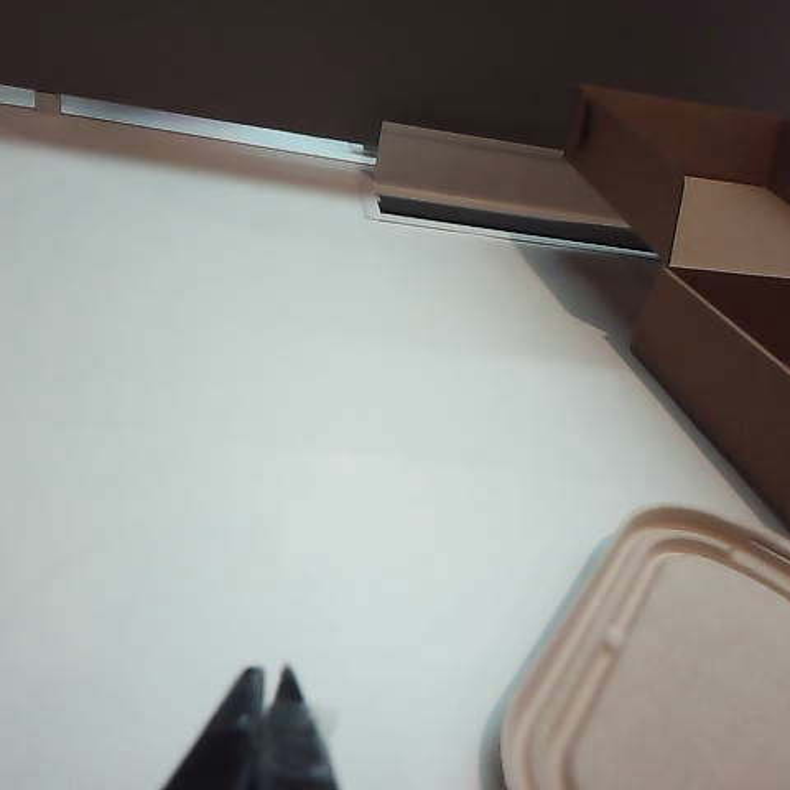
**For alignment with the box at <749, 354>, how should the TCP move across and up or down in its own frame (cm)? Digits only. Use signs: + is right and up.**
[23.1, -10.1]

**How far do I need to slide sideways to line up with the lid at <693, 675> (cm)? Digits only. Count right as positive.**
13.9

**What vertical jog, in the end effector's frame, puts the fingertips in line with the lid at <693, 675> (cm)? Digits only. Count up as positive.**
-14.8

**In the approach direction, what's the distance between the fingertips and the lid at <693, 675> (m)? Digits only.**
0.132

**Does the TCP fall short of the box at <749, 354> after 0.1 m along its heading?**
Yes

